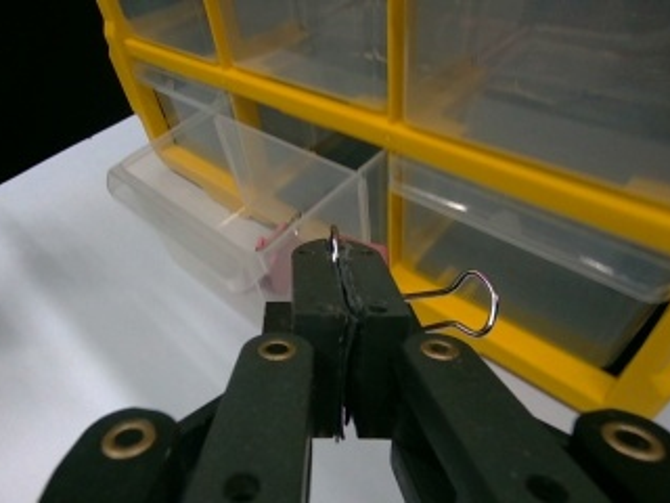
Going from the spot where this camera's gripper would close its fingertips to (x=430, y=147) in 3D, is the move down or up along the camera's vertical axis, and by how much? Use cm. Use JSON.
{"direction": "up", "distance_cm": 5.0}

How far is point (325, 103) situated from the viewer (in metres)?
0.226

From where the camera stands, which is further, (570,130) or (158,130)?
(158,130)

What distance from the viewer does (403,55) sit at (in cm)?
18.3

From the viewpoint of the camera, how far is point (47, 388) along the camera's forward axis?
262 millimetres

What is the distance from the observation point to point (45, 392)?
260 mm

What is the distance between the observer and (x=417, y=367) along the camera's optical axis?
0.068 meters

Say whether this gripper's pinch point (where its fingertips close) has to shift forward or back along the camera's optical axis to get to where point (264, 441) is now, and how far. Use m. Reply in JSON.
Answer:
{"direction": "back", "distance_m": 0.060}

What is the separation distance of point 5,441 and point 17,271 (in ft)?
0.482

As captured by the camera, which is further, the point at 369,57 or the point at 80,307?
the point at 80,307

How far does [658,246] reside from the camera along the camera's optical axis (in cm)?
15.4

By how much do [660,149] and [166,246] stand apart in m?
0.301

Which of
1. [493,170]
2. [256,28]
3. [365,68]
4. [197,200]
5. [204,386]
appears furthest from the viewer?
[197,200]

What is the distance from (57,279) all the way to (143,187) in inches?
6.47

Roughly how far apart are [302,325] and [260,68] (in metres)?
0.208

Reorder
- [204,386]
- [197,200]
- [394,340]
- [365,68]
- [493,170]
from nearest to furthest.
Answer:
[394,340] → [493,170] → [365,68] → [204,386] → [197,200]

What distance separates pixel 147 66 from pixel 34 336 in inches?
8.28

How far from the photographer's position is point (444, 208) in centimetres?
20.1

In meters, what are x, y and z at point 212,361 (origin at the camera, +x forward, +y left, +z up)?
(0.266, 0.073, -0.066)

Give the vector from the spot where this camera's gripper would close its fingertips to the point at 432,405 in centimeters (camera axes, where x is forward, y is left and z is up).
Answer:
(-5.0, -1.4, -1.4)

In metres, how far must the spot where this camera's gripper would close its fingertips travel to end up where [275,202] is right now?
0.177

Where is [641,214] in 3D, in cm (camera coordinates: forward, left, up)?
(15.3, -9.7, 1.2)

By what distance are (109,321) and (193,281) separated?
0.061m

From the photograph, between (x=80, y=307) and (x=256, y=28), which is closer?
(x=256, y=28)

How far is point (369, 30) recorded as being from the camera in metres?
0.186

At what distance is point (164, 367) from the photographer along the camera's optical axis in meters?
0.266

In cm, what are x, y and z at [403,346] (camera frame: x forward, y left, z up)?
(7.4, -1.1, -1.5)
